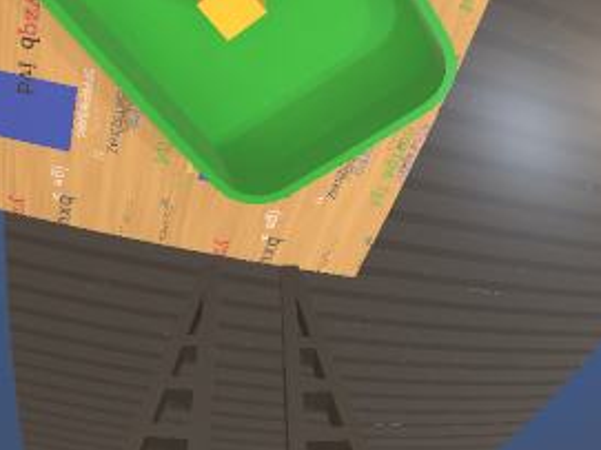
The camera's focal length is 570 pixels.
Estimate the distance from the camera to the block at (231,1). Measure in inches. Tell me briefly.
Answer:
12.5 inches, roughly.
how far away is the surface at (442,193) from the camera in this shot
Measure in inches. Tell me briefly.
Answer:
Somewhere near 18.8 inches.
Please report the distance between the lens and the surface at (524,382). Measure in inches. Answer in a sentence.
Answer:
I'd say 27.8 inches.
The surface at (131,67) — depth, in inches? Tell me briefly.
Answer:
Depth: 13.9 inches.
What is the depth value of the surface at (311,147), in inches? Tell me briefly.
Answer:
Somewhere near 16.5 inches.
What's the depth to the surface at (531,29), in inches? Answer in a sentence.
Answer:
It's roughly 15.2 inches from the lens.
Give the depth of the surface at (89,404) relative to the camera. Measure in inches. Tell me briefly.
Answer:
Somewhere near 25.2 inches.
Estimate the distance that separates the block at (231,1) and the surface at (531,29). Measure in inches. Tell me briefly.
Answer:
Roughly 8.8 inches.
